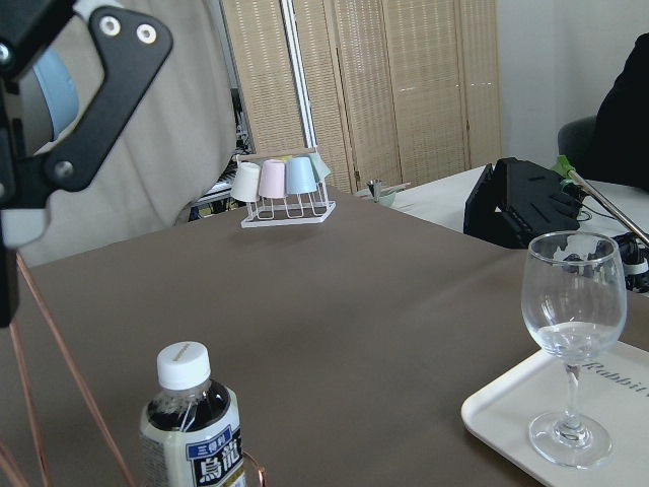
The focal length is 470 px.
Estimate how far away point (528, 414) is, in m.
0.470
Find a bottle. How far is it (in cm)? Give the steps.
Pixel: (188, 427)
Edge pixels: (140, 421), (237, 411)
Size in pixels = sqrt((237 - 140)^2 + (421 - 411)^2) = 98 px
Actual size ≈ 6.6 cm
Depth = focal length * actual size / size in pixels = 470 * 6.6 / 98 = 31.7 cm
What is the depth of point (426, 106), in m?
2.262
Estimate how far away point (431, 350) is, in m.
0.599
